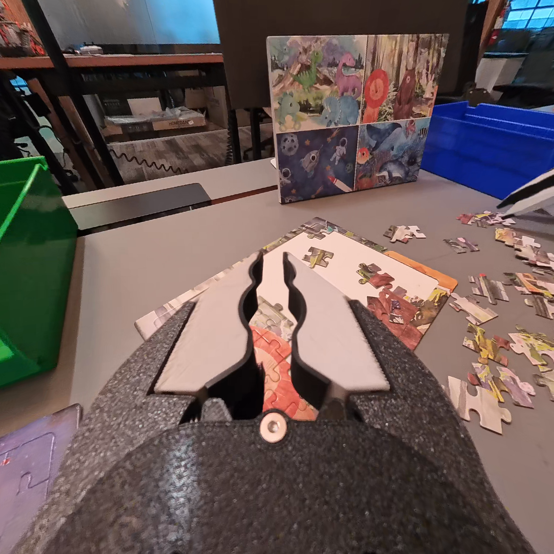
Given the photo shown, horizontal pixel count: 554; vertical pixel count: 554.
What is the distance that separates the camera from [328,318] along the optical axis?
0.086m

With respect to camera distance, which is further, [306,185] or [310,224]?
[306,185]

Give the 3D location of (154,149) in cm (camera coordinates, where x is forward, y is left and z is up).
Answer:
(289.8, 152.7, 159.2)

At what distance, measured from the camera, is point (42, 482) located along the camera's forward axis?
0.149 meters

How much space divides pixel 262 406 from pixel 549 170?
1.680ft

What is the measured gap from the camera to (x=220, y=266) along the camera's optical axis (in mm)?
303

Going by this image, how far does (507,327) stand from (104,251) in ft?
1.616

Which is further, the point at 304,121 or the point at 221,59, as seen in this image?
the point at 221,59

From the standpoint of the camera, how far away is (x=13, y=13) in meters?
1.057

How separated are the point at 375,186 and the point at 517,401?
1.291 ft

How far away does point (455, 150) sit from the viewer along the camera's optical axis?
45.6 cm

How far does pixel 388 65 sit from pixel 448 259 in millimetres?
319

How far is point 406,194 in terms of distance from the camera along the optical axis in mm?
444

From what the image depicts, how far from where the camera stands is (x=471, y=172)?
1.465ft

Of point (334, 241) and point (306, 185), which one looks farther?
point (306, 185)

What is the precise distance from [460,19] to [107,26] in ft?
12.862

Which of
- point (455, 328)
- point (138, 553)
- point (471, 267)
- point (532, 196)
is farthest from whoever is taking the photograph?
point (532, 196)

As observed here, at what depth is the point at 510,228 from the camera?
35.6cm

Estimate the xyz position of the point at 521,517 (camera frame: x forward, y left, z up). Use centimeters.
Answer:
(13.8, -14.5, -14.3)

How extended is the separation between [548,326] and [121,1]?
4327 millimetres

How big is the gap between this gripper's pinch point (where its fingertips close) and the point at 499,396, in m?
0.212

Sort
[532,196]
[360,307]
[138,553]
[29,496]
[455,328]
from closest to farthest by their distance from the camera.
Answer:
[138,553], [360,307], [29,496], [455,328], [532,196]

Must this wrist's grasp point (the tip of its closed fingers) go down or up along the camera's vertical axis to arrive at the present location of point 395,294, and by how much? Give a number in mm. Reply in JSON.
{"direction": "down", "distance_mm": 35}

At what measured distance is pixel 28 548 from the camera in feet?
0.129

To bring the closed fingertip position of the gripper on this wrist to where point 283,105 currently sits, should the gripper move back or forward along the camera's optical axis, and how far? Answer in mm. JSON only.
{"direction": "forward", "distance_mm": 194}

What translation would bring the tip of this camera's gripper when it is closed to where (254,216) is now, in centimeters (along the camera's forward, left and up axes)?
(24.2, 3.7, 8.9)

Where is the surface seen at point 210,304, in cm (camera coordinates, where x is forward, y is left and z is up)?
(9.2, 2.6, -1.1)
